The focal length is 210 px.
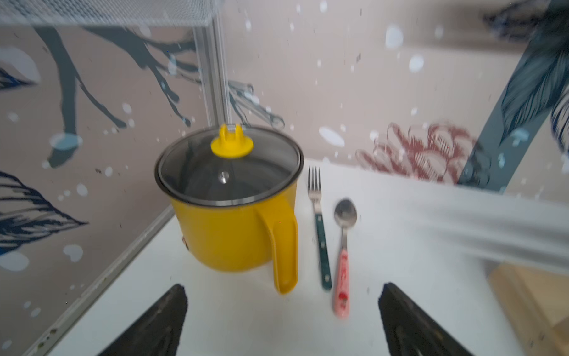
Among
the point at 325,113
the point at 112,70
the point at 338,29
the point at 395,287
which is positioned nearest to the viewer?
the point at 395,287

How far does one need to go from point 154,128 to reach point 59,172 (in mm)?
144

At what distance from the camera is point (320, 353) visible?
21.4cm

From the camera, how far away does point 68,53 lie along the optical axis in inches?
9.01

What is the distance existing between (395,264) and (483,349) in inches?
4.08

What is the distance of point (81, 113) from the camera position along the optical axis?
0.252 meters

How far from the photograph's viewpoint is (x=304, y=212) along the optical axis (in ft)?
1.193

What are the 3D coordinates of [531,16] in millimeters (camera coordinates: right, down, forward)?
(374, -229, 320)

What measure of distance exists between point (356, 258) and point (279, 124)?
32.5 centimetres

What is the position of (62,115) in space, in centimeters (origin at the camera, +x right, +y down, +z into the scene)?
(-25.1, -6.7, 23.4)

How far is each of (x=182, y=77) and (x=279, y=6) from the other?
22.0cm

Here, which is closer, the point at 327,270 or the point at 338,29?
the point at 327,270

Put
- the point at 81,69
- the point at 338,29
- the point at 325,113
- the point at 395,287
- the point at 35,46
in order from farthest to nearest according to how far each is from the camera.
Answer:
the point at 325,113 → the point at 338,29 → the point at 81,69 → the point at 35,46 → the point at 395,287

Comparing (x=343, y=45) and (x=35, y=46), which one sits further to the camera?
(x=343, y=45)

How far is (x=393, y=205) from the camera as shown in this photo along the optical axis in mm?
386

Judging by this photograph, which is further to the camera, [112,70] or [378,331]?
[112,70]

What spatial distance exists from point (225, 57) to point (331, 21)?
0.229m

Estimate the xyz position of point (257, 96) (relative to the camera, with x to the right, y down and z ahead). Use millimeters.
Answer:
(-62, -176, 483)

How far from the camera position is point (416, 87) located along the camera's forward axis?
0.402 metres

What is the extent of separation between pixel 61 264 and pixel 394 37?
586 millimetres

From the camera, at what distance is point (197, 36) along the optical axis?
1.331ft

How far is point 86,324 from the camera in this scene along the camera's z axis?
0.221 m

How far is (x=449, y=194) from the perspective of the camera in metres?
0.420
